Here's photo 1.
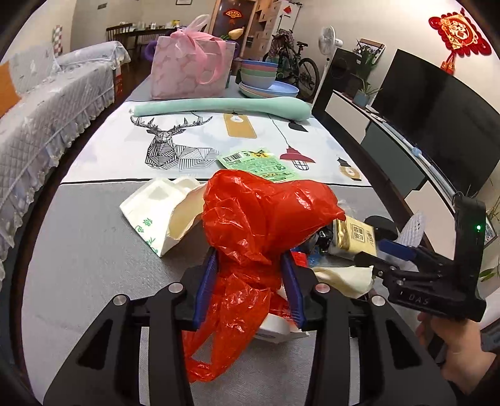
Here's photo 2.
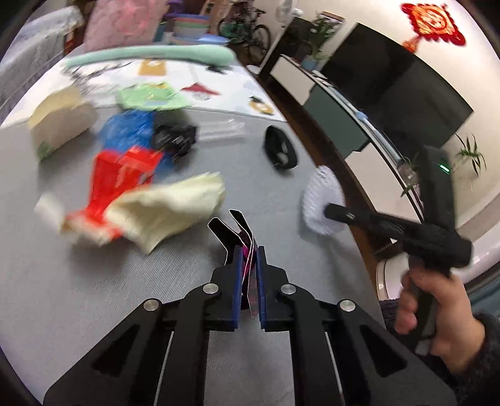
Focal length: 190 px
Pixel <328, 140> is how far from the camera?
About 121.9 centimeters from the camera.
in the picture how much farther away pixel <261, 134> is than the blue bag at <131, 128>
Something like 14.5 centimeters.
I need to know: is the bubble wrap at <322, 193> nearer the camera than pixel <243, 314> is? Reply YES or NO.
NO.
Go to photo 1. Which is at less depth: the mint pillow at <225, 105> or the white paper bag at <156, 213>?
That's the white paper bag.
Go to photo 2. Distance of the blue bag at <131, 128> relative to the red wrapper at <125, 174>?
Best guess: 6.1 centimeters.
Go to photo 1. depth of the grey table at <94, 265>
I'd estimate 14.3 centimeters.
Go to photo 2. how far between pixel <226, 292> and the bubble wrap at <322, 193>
Around 19.0 centimeters.
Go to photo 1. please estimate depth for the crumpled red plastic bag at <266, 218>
Maybe 10.0 centimeters.
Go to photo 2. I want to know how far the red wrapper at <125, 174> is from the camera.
The camera is 14.0 centimeters from the red wrapper at <125, 174>.
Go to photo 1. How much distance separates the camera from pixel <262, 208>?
10.1 centimeters.
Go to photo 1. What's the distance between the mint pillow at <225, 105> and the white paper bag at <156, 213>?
~32.6 centimeters
